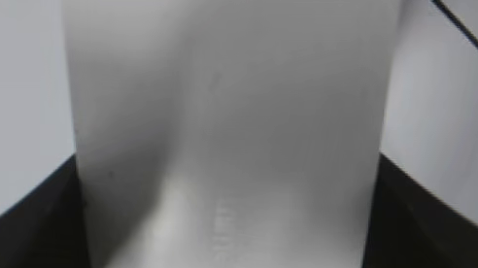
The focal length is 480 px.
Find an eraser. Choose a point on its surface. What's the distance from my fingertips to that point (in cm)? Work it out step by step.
Where the fingertips would meet: at (223, 175), depth ~ 12.1 cm
Eraser: at (227, 73), depth ~ 9.0 cm
Forward = object depth - fingertip depth = 9.0 - 12.1 = -3.1 cm
Right of the fingertips ~ 0.1 cm
Down from the fingertips ~ -2.6 cm
Straight-line distance = sqrt(forward**2 + right**2 + down**2) = sqrt((-3.1)**2 + 0.1**2 + (-2.6)**2) = 4.0 cm
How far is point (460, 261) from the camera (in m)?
0.07
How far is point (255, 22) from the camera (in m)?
0.09
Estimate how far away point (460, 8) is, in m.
0.17
